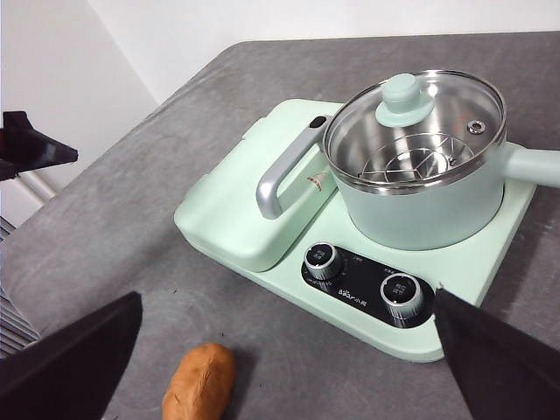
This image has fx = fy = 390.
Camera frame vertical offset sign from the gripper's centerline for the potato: down
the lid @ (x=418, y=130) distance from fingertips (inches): 10.7
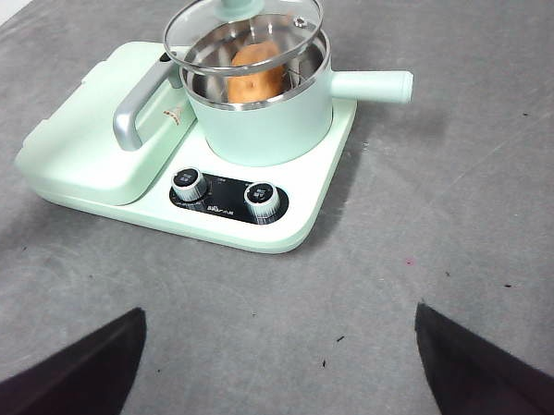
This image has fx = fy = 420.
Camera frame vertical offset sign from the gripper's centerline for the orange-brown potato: up
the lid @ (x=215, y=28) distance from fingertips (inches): 14.9
